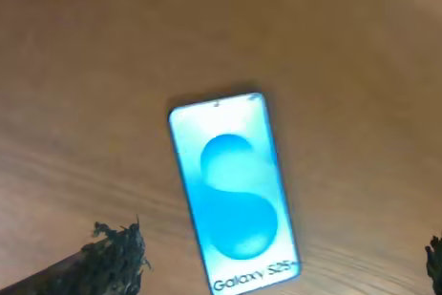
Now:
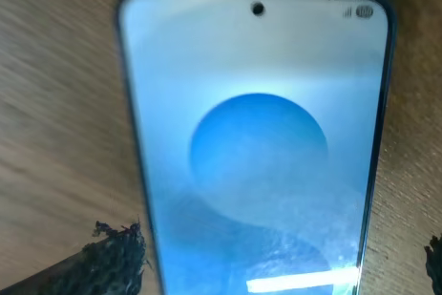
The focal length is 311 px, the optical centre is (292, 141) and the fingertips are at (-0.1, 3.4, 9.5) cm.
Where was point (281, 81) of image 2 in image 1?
[230, 129]
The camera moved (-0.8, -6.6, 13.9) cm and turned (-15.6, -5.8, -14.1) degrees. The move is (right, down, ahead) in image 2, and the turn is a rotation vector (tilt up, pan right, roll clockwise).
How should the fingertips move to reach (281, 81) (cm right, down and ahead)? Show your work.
Same point in image 1: (230, 129)
Lens distortion: small
Without the rotation = (230, 129) rotated by (15.6, 5.8, 14.1) degrees = (275, 31)
Shift in y = 31 - 81 = -50 px
Pixels from centre = 31 - 141 = -110 px
Depth = (focal length * move down - pixels from centre * move ahead) / shift = (311 * (-6.6) - (-110) * 13.9) / (-50) = (-2052.6 - (-1529)) / (-50) = -523.6 / (-50) = 10.5 cm
Right of the camera = (x - centre x) * depth / focal length = (281 - 292) * 10.5 / 311 = -0.4 cm
Down from the camera = (y - centre y) * depth / focal length = (81 - 141) * 10.5 / 311 = -2.0 cm
From the fingertips = (right, down, depth) - fingertips = (-0.4, -2.0, 10.5) - (-0.1, 3.4, 9.5) = (-0.3, -5.4, 1.0) cm
Between the fingers? no
